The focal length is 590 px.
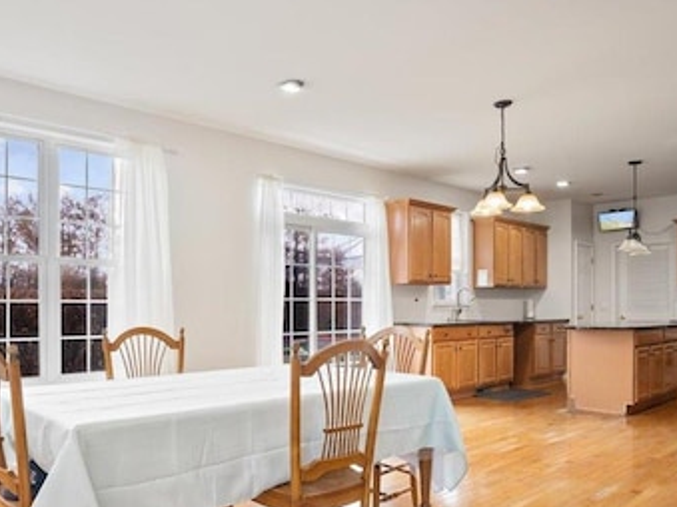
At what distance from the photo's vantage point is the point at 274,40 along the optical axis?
374cm

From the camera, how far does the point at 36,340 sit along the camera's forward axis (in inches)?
161

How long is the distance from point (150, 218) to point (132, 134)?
734mm

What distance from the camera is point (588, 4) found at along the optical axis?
11.6 feet

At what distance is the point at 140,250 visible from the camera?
14.9 feet

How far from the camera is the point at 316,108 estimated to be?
510 centimetres

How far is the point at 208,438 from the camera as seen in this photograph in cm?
204

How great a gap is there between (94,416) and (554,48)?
359 cm

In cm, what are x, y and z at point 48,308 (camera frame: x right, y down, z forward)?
(-220, 41, 417)

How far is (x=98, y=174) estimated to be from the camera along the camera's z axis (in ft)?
15.1

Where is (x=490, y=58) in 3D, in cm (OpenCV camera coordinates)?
(94, -126, 422)

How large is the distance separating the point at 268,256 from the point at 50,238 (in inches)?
82.9

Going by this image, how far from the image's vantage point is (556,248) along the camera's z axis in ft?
32.8

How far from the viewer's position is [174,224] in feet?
16.3

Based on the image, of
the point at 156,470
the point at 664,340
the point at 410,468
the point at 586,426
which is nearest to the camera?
the point at 156,470

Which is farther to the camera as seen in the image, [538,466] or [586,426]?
[586,426]

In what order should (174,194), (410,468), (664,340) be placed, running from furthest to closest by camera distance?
(664,340) > (174,194) > (410,468)

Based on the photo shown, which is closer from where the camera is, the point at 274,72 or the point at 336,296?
the point at 274,72

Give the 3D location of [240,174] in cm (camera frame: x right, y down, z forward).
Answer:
(-96, -74, 560)

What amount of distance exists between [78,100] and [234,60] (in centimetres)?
138

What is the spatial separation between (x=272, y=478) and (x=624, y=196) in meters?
8.95

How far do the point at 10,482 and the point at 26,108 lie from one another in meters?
3.15

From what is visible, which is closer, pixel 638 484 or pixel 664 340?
pixel 638 484
